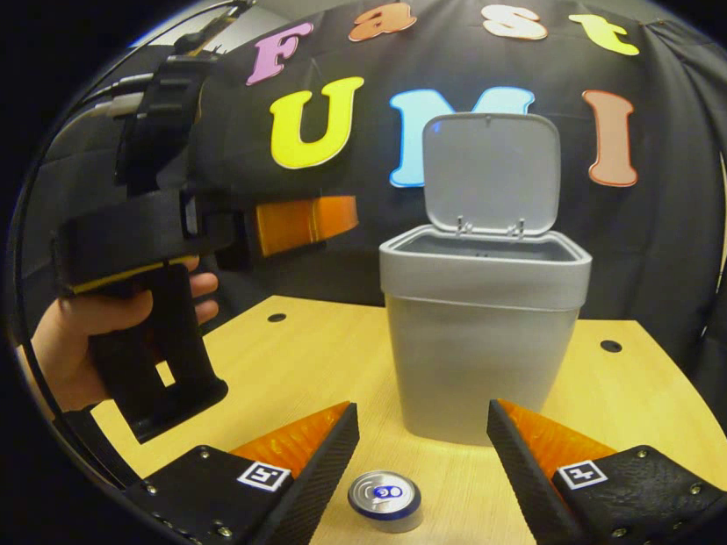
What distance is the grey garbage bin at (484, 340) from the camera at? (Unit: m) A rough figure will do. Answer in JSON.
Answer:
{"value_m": 0.23}
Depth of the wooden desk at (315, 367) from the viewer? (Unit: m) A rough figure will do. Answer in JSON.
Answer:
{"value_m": 0.49}
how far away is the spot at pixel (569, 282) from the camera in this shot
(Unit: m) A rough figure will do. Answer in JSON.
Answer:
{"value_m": 0.18}
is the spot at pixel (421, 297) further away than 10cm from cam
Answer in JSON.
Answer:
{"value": true}
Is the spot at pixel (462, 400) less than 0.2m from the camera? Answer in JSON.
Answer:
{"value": false}
